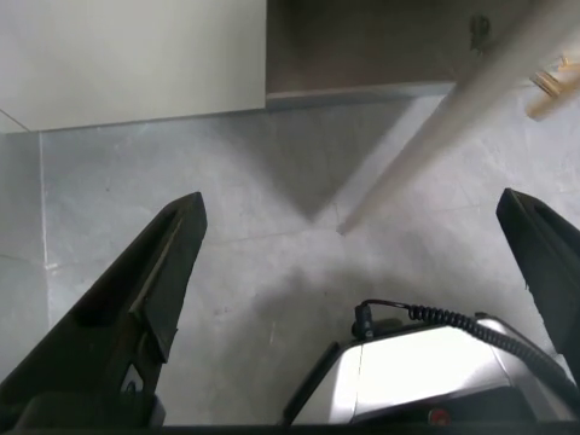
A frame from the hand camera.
Say how far the spot at pixel (315, 411) is from the spot at pixel (16, 70). [m] No need to be exact. Reply in plain English.
Best guess: 0.58 meters.
Does the spot at pixel (444, 293) or the spot at pixel (67, 62) sit farther from the camera? Reply in plain English.
The spot at pixel (444, 293) is deeper.
For this image, is the spot at pixel (315, 411) less than 0.7 meters away from the camera?
yep
I want to know how far the spot at pixel (238, 45) is from the camera. [m] No need to be exact. Reply in plain English.
I'd estimate 0.54 meters.
Estimate how far from the lens the spot at pixel (428, 411) is. [m] No need to be exact. Reply in plain English.
0.51 meters from the camera.
How far off is the spot at pixel (67, 62) from the spot at pixel (276, 141) in m? No need to be exact. Reply in plain English.
About 0.40 meters, straight-line.
